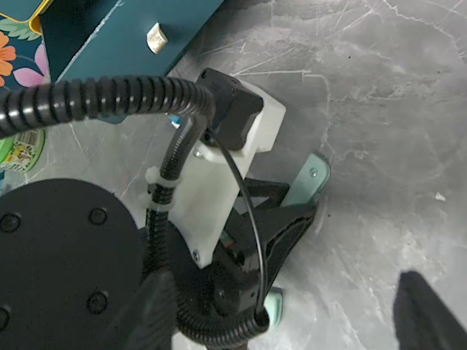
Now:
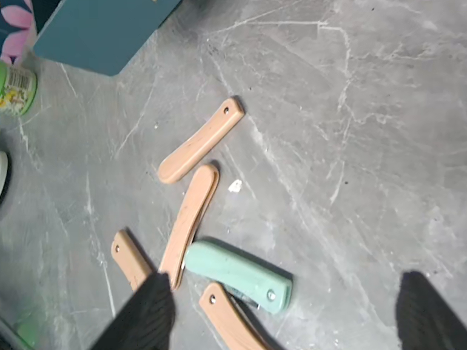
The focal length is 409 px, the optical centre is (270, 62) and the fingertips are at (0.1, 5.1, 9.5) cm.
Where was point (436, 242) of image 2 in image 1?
[409, 265]
